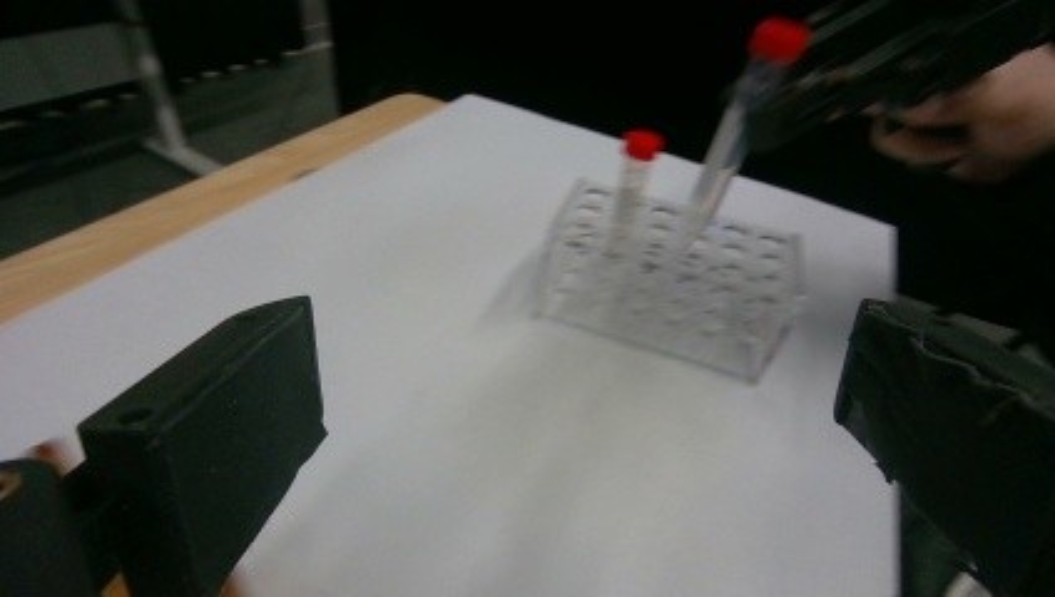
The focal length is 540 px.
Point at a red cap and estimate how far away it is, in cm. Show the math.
Position in the image: (782, 33)
Edge pixels: (754, 33), (805, 46)
Size in the image = sqrt((805 - 754)^2 + (46 - 33)^2) = 53 px
Real size ≈ 2.2 cm
Distance from the camera = focal length * real size / size in the image = 540 * 2.2 / 53 = 22.4 cm
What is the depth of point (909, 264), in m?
1.004
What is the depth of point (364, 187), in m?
0.488
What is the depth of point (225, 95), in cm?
207.9
